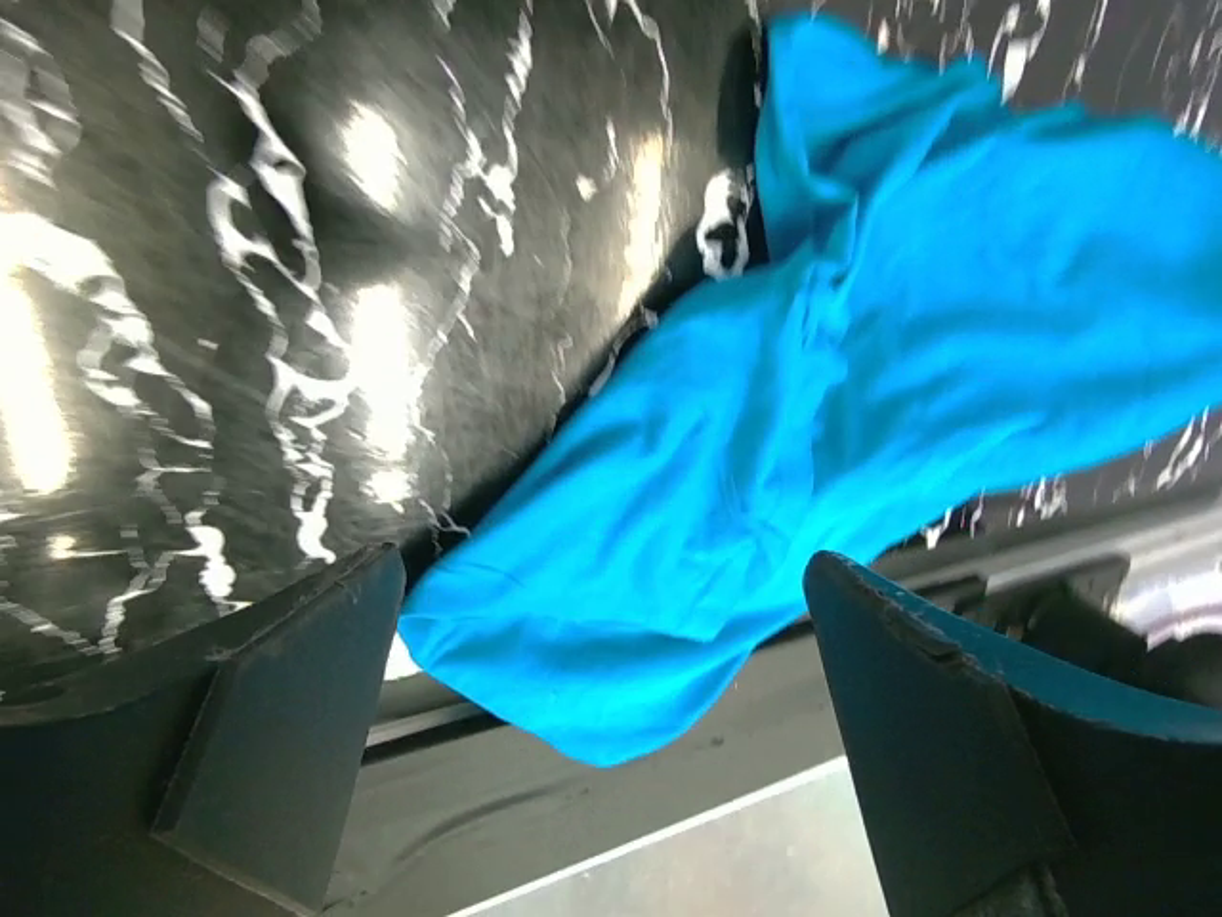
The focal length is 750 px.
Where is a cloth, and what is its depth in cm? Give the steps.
Position in the image: (982, 310)
Endpoints: (654, 750), (1061, 108)
Span in pixels = sqrt((1061 - 654)**2 + (750 - 108)**2) = 760 px
Actual span ~ 34.5 cm
Distance = focal length * actual span / span in pixels = 750 * 34.5 / 760 = 34.0 cm
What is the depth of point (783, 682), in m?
0.440
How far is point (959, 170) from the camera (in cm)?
29.2
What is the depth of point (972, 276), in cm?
31.6
